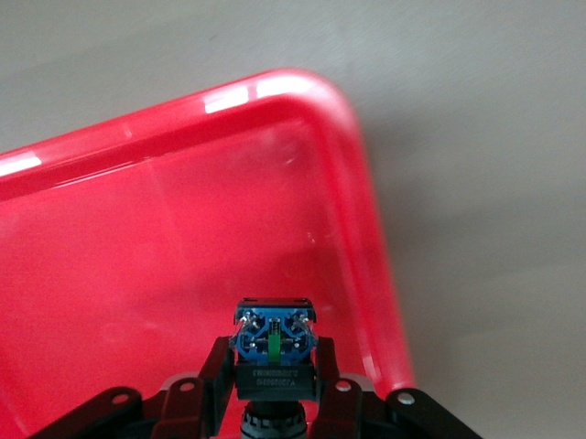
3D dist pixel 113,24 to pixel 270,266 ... 16.4 centimetres
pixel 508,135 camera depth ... 19.6 centimetres
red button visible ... false
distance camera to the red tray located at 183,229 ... 22.4 centimetres
